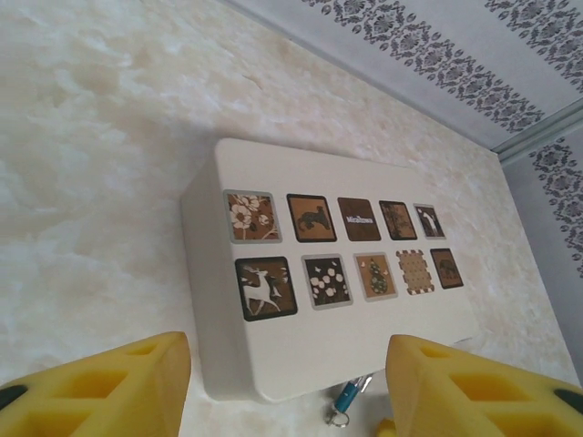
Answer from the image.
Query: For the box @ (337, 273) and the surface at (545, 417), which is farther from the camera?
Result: The box @ (337, 273).
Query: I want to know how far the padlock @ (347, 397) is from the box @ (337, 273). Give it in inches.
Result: 5 in.
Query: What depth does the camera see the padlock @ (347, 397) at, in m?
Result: 0.30 m.
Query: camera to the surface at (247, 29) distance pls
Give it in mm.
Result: 468 mm.
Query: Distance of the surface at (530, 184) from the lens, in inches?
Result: 30 in.
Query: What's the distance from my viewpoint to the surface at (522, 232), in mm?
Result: 681 mm.
